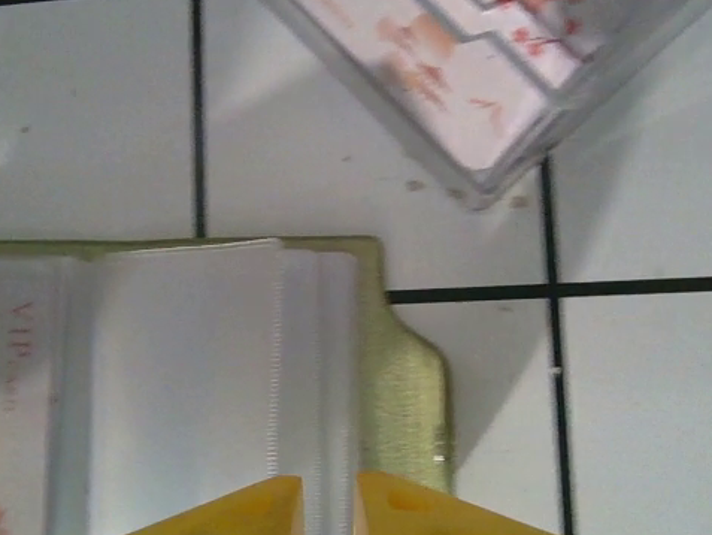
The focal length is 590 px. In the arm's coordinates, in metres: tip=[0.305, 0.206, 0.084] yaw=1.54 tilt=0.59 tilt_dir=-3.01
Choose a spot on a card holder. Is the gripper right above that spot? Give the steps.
Card holder: pixel (412, 402)
Where the gripper would land: (354, 442)
Offset right in the picture ≈ 0.017 m
Offset up in the picture ≈ 0.011 m
Picture right, in the arm's axes = (cos(yaw), sin(yaw)) = (cos(1.54), sin(1.54)) = (0.031, 1.000)
Picture up, in the arm's axes = (-sin(yaw), cos(yaw)) = (-1.000, 0.031)
Move = offset right * picture right + offset up * picture up = 0.017 * (0.031, 1.000) + 0.011 * (-1.000, 0.031) = (-0.010, 0.017) m
Target = tip + move = (0.305, 0.206) + (-0.010, 0.017) = (0.295, 0.223) m
Length of the move = sqrt((-0.010)^2 + 0.017^2) = 0.01972 m
Lined up (within 0.02 m)? 0.01972 < 0.02, so yes
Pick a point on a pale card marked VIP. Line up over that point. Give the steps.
Pale card marked VIP: pixel (2, 387)
Where the gripper would land: (354, 442)
Offset right in the picture ≈ -0.105 m
Offset up in the picture ≈ 0.016 m
Picture right, in the arm's axes = (cos(yaw), sin(yaw)) = (cos(1.54), sin(1.54)) = (0.031, 1.000)
Picture up, in the arm's axes = (-sin(yaw), cos(yaw)) = (-1.000, 0.031)
Move = offset right * picture right + offset up * picture up = -0.105 * (0.031, 1.000) + 0.016 * (-1.000, 0.031) = (-0.019, -0.105) m
Target = tip + move = (0.305, 0.206) + (-0.019, -0.105) = (0.286, 0.101) m
Length of the move = sqrt((-0.019)^2 + (-0.105)^2) = 0.107 m
Lined up to begin with (within 0.02 m)? 0.107 >= 0.02, so no
